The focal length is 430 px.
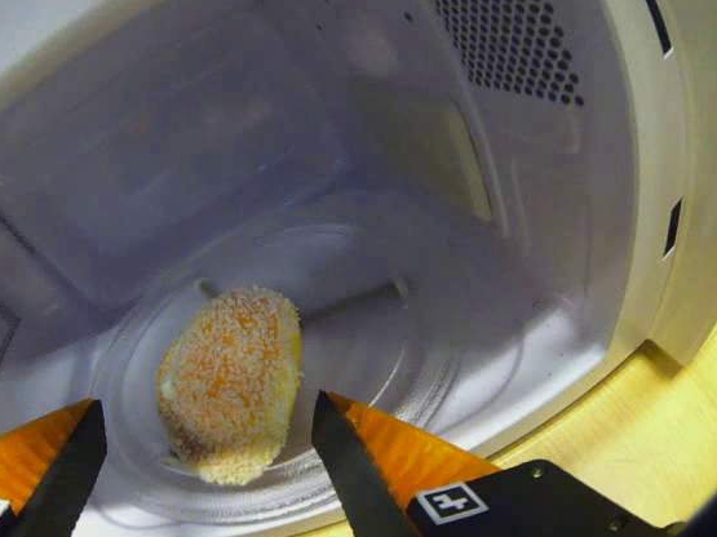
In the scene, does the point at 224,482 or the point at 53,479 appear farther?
the point at 224,482

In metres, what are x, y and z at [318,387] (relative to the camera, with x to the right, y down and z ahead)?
(-0.015, 0.061, 0.181)

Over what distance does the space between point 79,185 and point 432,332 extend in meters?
0.264

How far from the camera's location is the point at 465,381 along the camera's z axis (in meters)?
0.168

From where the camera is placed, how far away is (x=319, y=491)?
0.464ft

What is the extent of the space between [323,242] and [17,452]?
216 millimetres

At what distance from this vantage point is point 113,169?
25.3 cm

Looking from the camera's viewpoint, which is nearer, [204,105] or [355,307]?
[355,307]

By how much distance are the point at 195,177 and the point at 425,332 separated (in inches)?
8.32

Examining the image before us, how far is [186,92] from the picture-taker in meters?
0.244

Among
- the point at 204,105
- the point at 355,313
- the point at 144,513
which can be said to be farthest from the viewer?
the point at 204,105

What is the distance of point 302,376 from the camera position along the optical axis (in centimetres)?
18.8

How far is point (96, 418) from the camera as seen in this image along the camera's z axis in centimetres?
11.8

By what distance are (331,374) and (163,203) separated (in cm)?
20.4

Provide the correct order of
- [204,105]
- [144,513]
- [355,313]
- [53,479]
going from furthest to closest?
[204,105] → [355,313] → [144,513] → [53,479]

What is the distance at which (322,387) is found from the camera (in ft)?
0.591

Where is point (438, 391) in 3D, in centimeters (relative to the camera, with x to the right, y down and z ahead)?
(3.7, 5.7, 16.8)

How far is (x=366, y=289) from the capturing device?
22.3 cm

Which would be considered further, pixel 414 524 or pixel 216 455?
pixel 216 455

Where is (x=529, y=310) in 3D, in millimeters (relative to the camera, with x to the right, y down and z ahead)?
(80, 22, 178)

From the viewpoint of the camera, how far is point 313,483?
0.145 m

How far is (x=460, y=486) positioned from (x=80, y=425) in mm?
114

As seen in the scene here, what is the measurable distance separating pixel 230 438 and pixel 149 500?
0.199 ft
